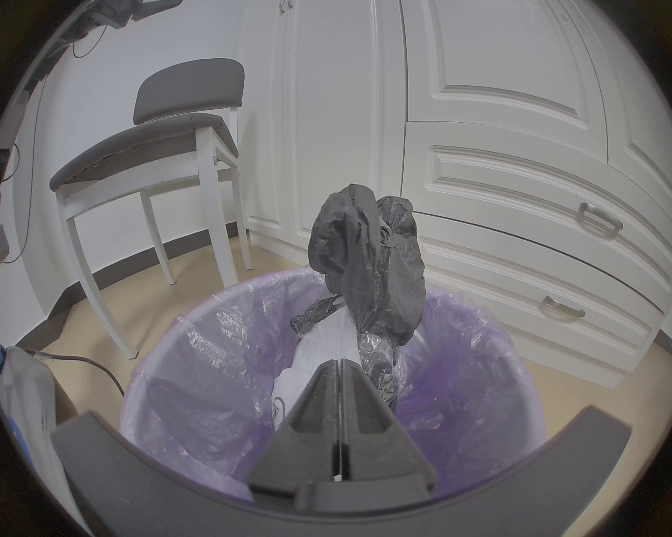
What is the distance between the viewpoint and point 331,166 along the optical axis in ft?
1.424

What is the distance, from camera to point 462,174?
262 mm

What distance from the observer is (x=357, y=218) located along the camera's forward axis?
0.091 m

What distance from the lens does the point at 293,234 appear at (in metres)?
0.635

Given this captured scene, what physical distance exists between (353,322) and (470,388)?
96 millimetres

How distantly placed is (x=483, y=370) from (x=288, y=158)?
2.123 ft

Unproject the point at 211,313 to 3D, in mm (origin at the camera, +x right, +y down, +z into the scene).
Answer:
(-94, 33, 118)

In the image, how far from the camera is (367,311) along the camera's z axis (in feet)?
0.295

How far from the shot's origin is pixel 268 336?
5.62 inches

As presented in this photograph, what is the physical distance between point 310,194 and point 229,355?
1.609 ft

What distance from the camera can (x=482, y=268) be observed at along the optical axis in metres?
0.296

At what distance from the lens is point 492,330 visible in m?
0.091

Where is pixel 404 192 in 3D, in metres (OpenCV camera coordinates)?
(0.141, -0.159, 0.345)

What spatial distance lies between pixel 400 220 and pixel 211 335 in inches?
6.42

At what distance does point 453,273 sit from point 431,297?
27.6cm

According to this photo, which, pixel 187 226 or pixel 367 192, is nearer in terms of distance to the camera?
pixel 367 192

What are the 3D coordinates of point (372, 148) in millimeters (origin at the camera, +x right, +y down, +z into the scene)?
(80, -264, 348)

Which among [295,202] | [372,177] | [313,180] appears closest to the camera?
[372,177]

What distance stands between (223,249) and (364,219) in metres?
0.270

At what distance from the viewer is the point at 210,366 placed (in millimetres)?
105

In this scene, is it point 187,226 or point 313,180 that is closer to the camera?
point 313,180

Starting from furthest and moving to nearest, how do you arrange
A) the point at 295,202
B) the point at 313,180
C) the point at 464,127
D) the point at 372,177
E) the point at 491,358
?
the point at 295,202
the point at 313,180
the point at 372,177
the point at 464,127
the point at 491,358
